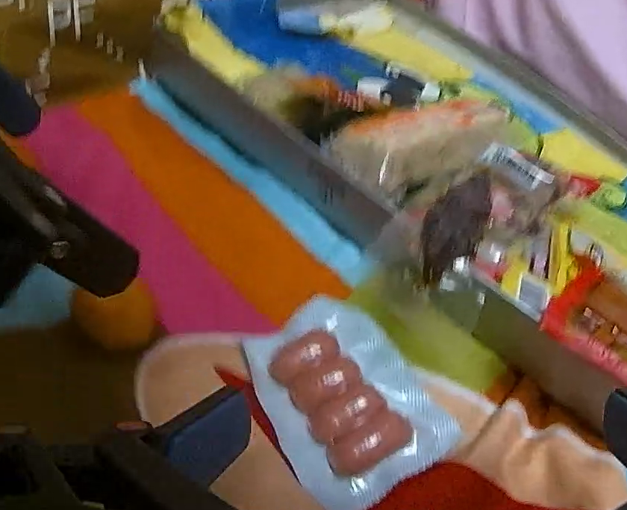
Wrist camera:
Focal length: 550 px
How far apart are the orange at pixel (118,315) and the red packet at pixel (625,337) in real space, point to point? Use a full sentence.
The red packet at pixel (625,337) lies at a distance from the orange at pixel (118,315) of about 8.6 inches.
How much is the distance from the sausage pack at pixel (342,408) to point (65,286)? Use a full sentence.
The real-world distance between the sausage pack at pixel (342,408) and point (65,286) is approximately 5.1 inches.
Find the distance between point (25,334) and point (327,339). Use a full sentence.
From point (25,334) to point (327,339) it is 5.0 inches.
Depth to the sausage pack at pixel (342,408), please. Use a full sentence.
The camera is separated from the sausage pack at pixel (342,408) by 8.4 inches.
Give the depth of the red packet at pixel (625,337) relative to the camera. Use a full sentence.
The distance between the lens and the red packet at pixel (625,337) is 8.7 inches.
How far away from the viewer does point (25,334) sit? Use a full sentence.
In this image, the depth of point (25,334) is roughly 7.7 inches.
